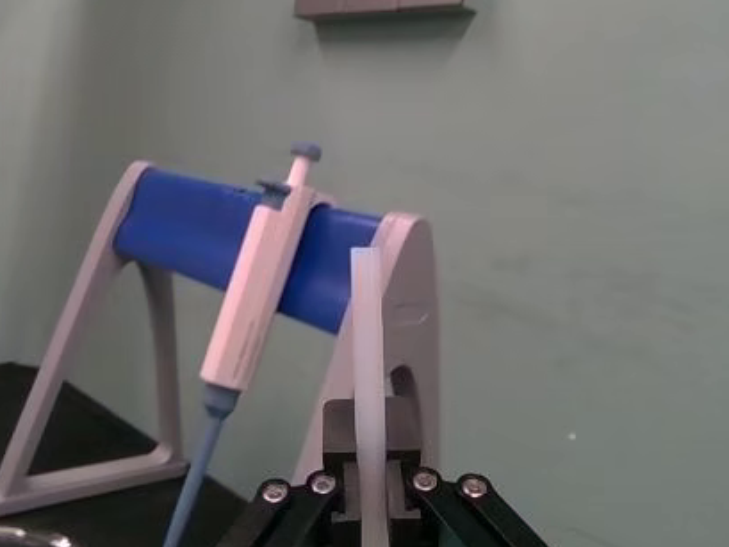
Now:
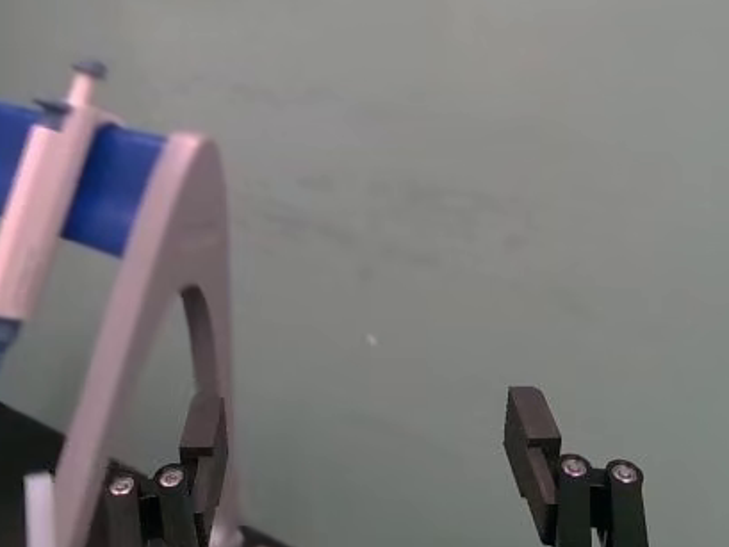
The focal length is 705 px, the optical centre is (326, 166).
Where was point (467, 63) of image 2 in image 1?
[676, 141]
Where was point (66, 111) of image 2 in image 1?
[286, 192]
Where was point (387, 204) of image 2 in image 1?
[588, 290]
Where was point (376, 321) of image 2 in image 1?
[579, 417]
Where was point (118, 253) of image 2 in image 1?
[333, 329]
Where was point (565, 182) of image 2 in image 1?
out of view
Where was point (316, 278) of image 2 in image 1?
[511, 367]
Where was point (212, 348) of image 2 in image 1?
[421, 432]
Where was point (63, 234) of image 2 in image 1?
[278, 309]
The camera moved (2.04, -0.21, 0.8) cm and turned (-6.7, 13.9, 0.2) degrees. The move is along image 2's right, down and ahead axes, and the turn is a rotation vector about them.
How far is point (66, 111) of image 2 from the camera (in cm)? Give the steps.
In image 1: (286, 192)
Lens distortion: small
Without the rotation = (286, 192) rotated by (6.7, -13.9, -0.2) degrees = (108, 109)
Parallax in x = 108 - 66 = 42 px
Pixels from centre = 108 - 326 = -218 px
Depth = (focal length × move right - pixels from centre × move ahead) / parallax = (705 × 2.04 - (-218) × 0.8) / 42 = (1438.2 - (-174.4)) / 42 = 1612.6 / 42 = 38.4 cm
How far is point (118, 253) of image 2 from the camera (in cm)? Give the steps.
In image 1: (333, 329)
Lens distortion: small
Without the rotation = (333, 329) rotated by (6.7, -13.9, -0.2) degrees = (161, 247)
Parallax in x = 161 - 118 = 43 px
Pixels from centre = 161 - 326 = -165 px
Depth = (focal length × move right - pixels from centre × move ahead) / parallax = (705 × 2.04 - (-165) × 0.8) / 43 = (1438.2 - (-132)) / 43 = 1570.2 / 43 = 36.5 cm
